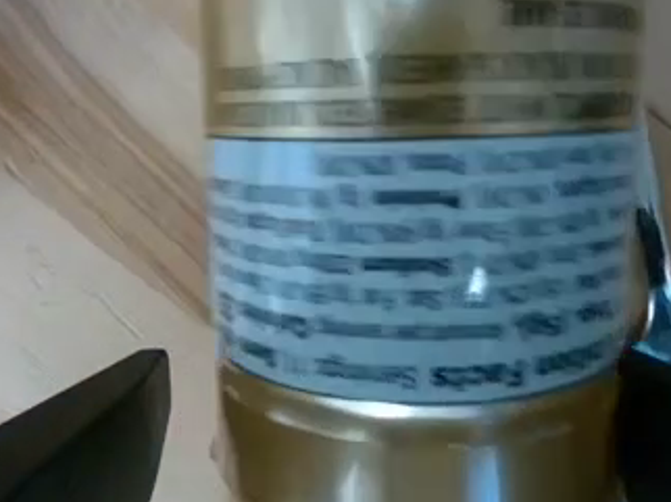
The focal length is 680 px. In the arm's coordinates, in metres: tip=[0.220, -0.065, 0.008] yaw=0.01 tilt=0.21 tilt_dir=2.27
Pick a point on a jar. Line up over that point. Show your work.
Jar: at (424, 207)
Spot straight below the gripper: (383, 373)
Offset right in the image ≈ 0.005 m
Offset up in the image ≈ 0.031 m
Image right, in the arm's axes = (cos(yaw), sin(yaw)) = (cos(0.01), sin(0.01)) = (1.000, 0.010)
Image up, in the arm's axes = (-sin(yaw), cos(yaw)) = (-0.010, 1.000)
Move = offset right × image right + offset up × image up = 0.005 × (1.000, 0.010) + 0.031 × (-0.010, 1.000) = (0.005, 0.031) m
New position = tip + move = (0.220, -0.065) + (0.005, 0.031) = (0.225, -0.034) m
Distance to move = √(0.005² + 0.031²) = 0.031 m
Lined up to begin with (within 0.02 m)? 0.031 ≥ 0.02, so no
